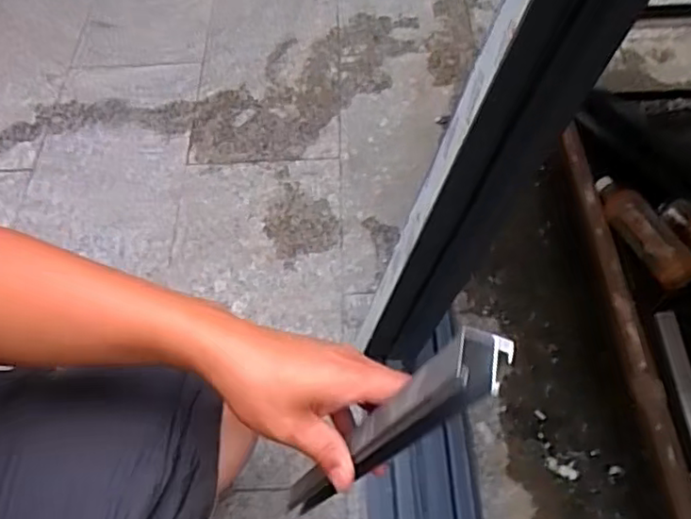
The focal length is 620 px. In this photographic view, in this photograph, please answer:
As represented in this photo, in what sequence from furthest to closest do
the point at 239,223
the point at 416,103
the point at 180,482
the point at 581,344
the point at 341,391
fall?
the point at 416,103
the point at 239,223
the point at 581,344
the point at 180,482
the point at 341,391

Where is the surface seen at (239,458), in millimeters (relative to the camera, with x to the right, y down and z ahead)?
(-104, 193, 616)

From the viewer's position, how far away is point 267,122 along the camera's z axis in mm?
1222

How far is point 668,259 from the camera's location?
3.169 feet

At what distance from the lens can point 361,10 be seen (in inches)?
54.99

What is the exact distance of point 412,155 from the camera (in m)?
1.142

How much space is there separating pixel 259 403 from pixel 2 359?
190mm

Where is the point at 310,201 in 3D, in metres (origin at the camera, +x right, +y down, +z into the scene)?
(-0.064, -0.105, 1.117)

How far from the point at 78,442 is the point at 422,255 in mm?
377

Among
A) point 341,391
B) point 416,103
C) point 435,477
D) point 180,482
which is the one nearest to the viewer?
point 341,391

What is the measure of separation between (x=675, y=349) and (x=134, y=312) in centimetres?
77.5

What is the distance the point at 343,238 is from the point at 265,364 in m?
0.640

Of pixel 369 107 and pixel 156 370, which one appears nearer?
pixel 156 370

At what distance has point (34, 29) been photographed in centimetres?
144.4

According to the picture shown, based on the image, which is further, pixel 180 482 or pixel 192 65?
pixel 192 65

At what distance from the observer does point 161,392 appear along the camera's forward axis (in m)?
0.567

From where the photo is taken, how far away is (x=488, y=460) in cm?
86.8

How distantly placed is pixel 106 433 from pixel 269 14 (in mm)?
1098

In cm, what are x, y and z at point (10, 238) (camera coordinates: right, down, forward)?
(-24.6, -1.6, 45.3)

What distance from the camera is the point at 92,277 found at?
17.95 inches

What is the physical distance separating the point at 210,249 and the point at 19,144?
498 mm

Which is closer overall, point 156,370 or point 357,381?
point 357,381

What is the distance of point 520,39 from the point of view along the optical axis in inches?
17.93
